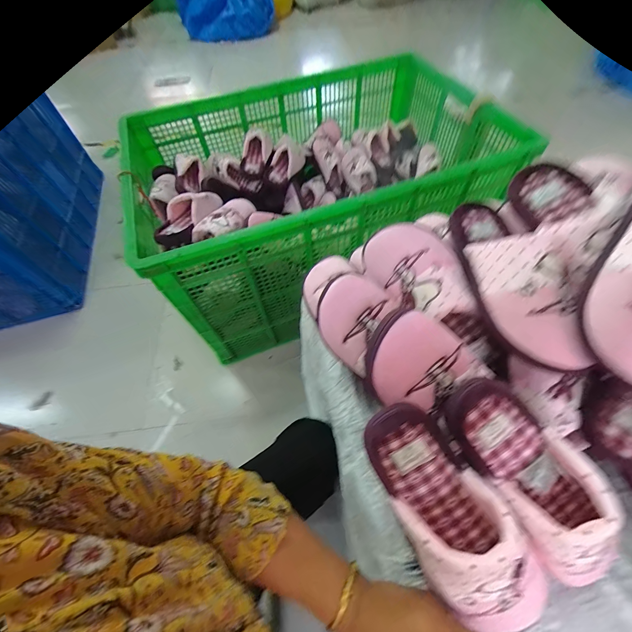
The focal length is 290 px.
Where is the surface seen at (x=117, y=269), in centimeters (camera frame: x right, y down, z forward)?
(-81.4, -19.1, 119.1)

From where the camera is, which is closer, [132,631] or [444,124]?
[132,631]

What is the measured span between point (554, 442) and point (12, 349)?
150.0cm

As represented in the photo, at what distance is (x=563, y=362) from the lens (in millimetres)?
293

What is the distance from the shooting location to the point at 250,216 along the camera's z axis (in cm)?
67.1

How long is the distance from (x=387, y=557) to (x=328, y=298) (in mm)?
301

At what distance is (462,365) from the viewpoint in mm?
292

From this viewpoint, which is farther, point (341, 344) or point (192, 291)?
point (192, 291)

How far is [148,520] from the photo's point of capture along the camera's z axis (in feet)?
0.77

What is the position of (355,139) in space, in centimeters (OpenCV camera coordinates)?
(14.3, -64.1, 105.2)

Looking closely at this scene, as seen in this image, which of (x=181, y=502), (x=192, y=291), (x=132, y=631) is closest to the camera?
(x=132, y=631)

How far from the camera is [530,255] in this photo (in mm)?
298

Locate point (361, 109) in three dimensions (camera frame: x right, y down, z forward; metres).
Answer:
(0.175, -0.800, 1.125)

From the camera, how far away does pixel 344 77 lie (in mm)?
1022

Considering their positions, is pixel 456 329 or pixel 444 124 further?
pixel 444 124

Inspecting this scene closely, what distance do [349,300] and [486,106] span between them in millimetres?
843

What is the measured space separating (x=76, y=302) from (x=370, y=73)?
4.480 feet

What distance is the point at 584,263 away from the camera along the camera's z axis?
29.8cm

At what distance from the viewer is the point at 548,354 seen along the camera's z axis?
298 mm

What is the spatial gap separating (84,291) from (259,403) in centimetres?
78.9

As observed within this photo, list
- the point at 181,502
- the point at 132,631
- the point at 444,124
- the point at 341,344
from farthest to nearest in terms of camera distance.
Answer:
the point at 444,124 → the point at 341,344 → the point at 181,502 → the point at 132,631

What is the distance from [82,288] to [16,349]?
302mm

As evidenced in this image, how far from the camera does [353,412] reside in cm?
40.0
